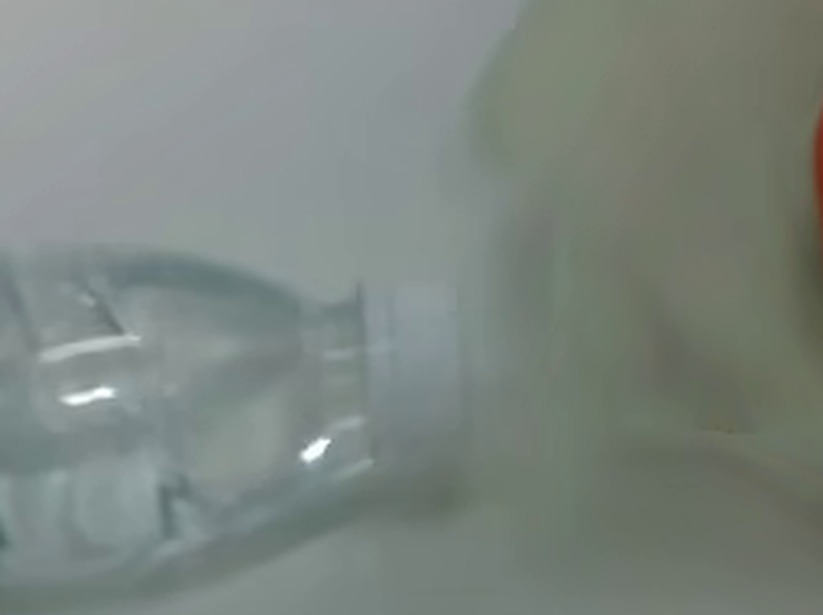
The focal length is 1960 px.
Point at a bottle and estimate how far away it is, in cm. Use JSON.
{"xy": [66, 419], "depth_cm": 34.5}
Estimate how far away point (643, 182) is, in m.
0.407
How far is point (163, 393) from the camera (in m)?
0.350
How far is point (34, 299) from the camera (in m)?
0.347
